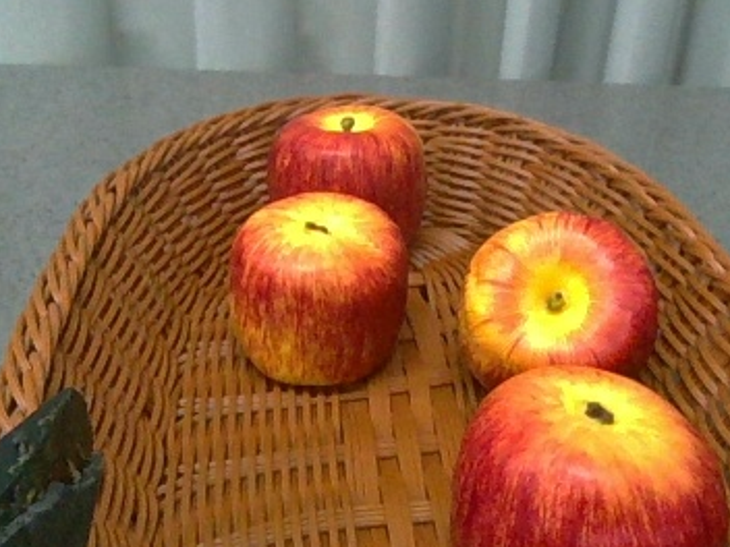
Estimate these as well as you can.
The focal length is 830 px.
far object the point at <575, 521> vs the point at <328, 359>:
The point at <328, 359>
the point at <720, 251> distance from lens:
12 inches
the point at <312, 23> depth from viewpoint:
26 inches
